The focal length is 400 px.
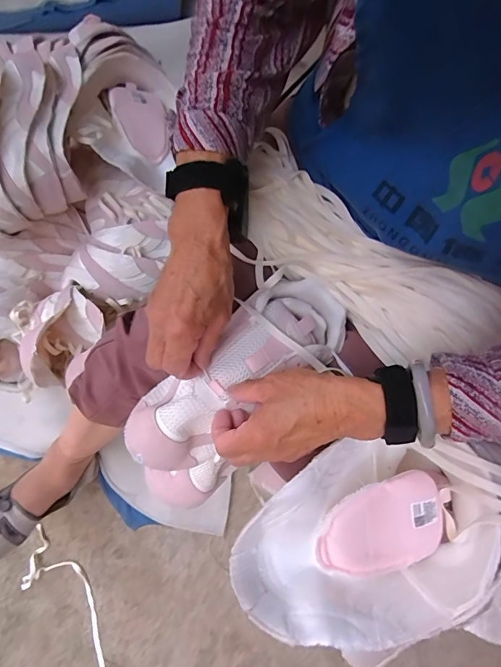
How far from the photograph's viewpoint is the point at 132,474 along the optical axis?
0.72 metres

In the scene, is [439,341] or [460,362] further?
[439,341]

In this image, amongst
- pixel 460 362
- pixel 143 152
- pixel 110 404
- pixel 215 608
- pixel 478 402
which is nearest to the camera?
pixel 478 402

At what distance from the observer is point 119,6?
0.90 m

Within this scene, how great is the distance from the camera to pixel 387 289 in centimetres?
40.3

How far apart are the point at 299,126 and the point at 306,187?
58 millimetres

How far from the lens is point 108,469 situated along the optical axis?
0.71 m

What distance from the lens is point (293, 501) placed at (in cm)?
33.8

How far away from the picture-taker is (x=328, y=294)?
0.43m

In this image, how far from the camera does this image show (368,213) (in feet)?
1.22

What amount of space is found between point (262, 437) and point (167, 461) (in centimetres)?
11.2

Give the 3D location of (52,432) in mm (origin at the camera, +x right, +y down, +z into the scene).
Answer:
(-363, 182, 741)

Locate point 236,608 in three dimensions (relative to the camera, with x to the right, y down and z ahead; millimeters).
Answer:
(-25, 479, 703)

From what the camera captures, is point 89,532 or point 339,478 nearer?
point 339,478

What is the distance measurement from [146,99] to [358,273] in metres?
0.49

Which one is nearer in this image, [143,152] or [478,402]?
[478,402]

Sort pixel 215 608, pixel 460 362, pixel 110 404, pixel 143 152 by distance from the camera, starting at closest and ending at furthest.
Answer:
1. pixel 460 362
2. pixel 110 404
3. pixel 143 152
4. pixel 215 608

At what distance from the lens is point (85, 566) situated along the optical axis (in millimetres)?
715

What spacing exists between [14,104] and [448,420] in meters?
0.66

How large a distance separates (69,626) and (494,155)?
895 mm

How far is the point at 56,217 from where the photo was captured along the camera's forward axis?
2.297 ft

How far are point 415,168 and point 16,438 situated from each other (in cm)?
77.2

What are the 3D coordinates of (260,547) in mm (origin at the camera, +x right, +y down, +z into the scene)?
(8, 183, 346)
